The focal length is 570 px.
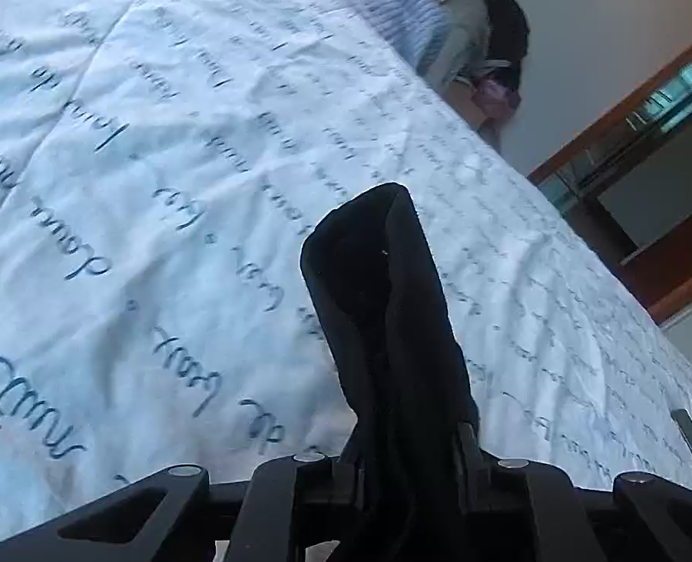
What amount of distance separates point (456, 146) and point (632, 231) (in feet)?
12.555

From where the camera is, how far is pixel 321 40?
0.577 meters

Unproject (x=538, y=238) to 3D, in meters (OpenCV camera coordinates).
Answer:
(0.229, -0.052, 0.660)

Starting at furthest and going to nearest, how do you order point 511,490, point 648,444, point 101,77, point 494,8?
point 494,8, point 648,444, point 101,77, point 511,490

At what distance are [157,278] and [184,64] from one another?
0.188 m

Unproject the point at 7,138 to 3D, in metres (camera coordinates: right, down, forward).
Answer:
(-0.161, -0.067, 0.229)

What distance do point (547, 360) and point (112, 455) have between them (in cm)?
38.4

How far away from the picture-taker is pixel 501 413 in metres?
0.371

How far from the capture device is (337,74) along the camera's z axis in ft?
1.786

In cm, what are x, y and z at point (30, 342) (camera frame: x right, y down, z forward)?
(-11.8, 2.2, 18.9)

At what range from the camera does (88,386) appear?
0.643 feet

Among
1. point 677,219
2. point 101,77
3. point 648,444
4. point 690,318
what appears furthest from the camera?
point 677,219

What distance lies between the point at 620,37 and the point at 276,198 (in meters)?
2.428

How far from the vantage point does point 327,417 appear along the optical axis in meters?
0.267

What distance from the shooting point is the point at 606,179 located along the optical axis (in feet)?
12.844

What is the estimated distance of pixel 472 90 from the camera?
84.87 inches

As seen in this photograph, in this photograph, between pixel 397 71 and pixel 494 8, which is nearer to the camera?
pixel 397 71

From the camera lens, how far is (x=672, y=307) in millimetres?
1630

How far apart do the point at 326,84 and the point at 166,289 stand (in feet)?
1.068

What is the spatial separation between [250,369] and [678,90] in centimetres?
463.4

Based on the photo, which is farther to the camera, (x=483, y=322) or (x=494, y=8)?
(x=494, y=8)

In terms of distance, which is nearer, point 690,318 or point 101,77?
point 101,77

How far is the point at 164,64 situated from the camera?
1.148 ft
